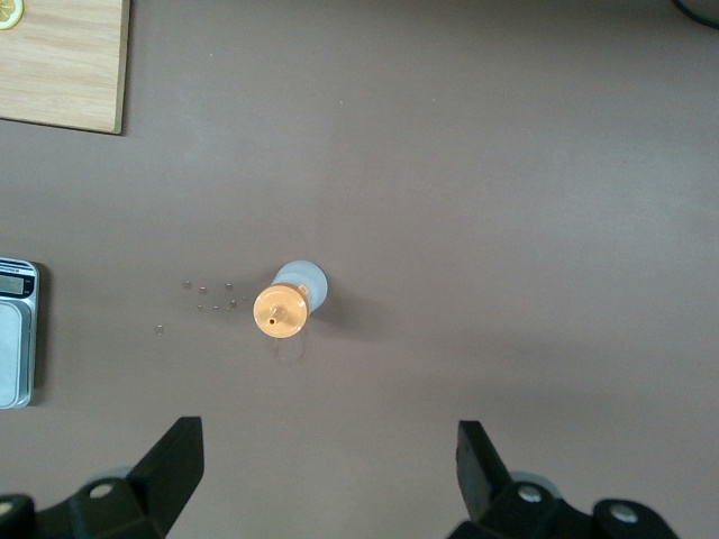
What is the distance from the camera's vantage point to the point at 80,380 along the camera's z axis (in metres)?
0.606

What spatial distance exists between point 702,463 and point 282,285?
2.125 ft

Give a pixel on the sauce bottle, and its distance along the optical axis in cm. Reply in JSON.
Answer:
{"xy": [287, 307], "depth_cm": 42.6}

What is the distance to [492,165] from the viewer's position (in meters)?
0.565

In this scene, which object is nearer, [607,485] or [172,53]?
[172,53]

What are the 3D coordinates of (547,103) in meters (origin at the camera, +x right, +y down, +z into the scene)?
(0.238, -0.215, 0.554)

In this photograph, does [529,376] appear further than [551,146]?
Yes

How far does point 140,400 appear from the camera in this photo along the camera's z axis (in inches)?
23.98

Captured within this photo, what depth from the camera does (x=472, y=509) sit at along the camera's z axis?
130 millimetres

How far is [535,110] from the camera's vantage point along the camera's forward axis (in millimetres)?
555

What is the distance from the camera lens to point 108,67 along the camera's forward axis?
0.538 m

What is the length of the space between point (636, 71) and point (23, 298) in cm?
85.1

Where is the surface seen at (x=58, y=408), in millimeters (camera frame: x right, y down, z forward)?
(-431, 195, 612)

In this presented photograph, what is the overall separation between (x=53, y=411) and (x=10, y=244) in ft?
0.790

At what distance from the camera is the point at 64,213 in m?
0.576

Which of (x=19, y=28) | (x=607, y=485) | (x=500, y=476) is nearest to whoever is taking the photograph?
(x=500, y=476)

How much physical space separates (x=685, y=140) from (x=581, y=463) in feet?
1.511

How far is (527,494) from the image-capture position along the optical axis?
0.103m
